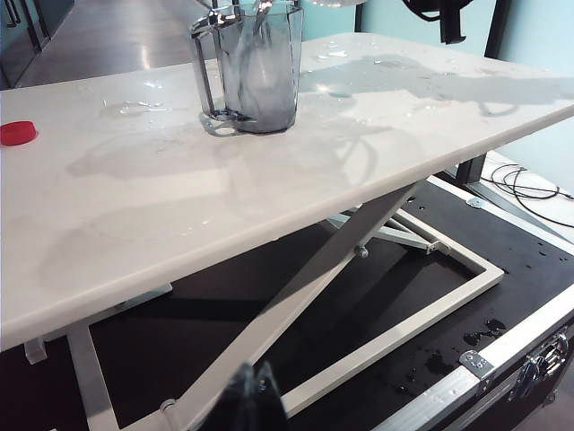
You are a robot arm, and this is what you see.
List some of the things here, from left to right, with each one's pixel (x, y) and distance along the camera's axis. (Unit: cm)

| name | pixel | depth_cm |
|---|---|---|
| red bottle cap | [15, 133] | 38.4 |
| clear plastic pitcher | [258, 55] | 35.1 |
| black cable | [511, 189] | 166.7 |

